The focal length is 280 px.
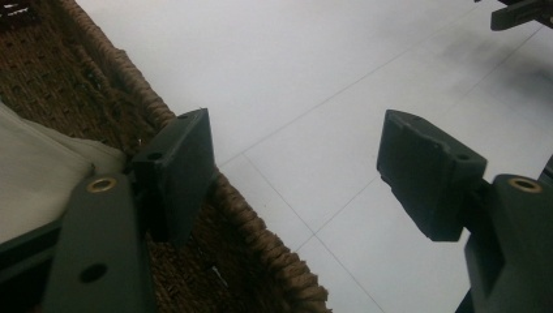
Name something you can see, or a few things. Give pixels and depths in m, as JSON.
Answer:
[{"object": "cloth", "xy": [39, 170], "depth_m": 0.192}]

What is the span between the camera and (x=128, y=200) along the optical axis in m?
0.069

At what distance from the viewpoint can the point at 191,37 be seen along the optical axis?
32.0cm

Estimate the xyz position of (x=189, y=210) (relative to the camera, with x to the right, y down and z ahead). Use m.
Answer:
(-0.027, 0.017, 0.089)

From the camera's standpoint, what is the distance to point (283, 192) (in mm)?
235

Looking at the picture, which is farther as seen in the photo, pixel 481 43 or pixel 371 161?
pixel 481 43

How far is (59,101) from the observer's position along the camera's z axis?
0.798 feet

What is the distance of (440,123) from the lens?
310 mm

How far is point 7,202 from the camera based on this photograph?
18.1 centimetres

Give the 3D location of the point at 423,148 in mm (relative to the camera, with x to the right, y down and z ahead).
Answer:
(44, -3, 85)

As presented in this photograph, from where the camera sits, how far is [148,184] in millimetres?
76

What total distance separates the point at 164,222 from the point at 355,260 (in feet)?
0.570

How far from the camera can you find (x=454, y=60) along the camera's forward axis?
379 millimetres

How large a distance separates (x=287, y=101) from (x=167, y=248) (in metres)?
0.176

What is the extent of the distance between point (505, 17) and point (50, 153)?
0.436m

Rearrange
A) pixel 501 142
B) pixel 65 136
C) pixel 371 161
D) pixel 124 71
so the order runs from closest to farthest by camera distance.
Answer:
1. pixel 124 71
2. pixel 65 136
3. pixel 371 161
4. pixel 501 142

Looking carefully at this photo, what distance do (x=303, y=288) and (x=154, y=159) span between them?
0.057m

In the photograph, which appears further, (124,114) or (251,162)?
(251,162)
